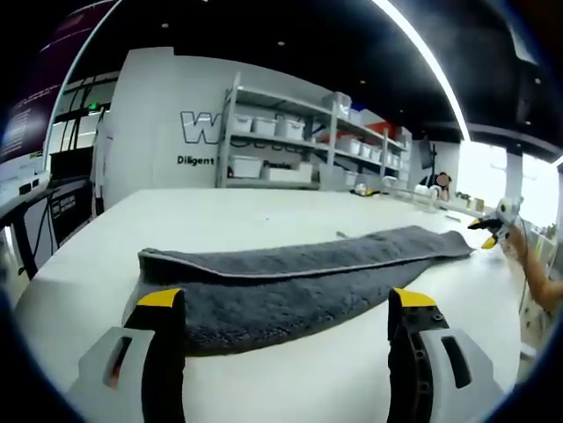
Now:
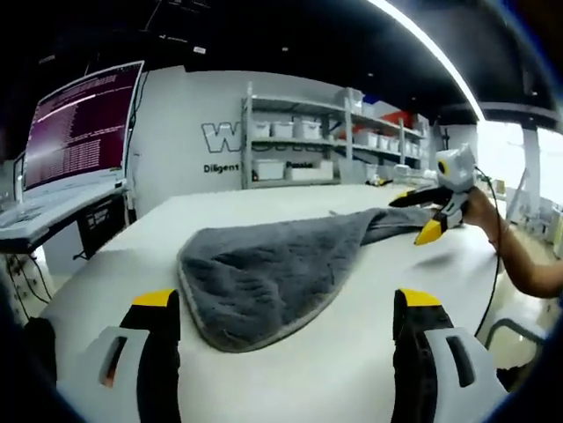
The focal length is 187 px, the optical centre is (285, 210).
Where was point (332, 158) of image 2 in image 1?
[311, 161]
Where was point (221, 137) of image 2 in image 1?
[199, 128]
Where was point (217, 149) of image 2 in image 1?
[194, 140]
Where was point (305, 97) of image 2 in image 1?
[292, 96]
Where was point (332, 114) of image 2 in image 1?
[318, 116]
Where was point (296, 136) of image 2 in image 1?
[278, 134]
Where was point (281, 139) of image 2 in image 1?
[262, 136]
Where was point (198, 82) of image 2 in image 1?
[184, 66]
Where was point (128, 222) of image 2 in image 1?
[95, 212]
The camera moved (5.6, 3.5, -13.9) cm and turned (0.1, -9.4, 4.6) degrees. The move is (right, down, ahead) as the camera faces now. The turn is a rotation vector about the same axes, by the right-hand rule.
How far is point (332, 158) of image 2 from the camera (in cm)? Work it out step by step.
Same point in image 1: (311, 161)
Lens distortion: small
With the camera's turn undone = (311, 161) rotated by (-0.1, 9.4, -4.6) degrees = (339, 156)
Shift in x = 339 − 332 = 7 px, too small to triangulate
Depth ≈ 321.0 cm
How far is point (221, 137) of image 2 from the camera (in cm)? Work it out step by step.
Same point in image 1: (199, 128)
Lens distortion: too large to triangulate
Depth ≈ 252.0 cm
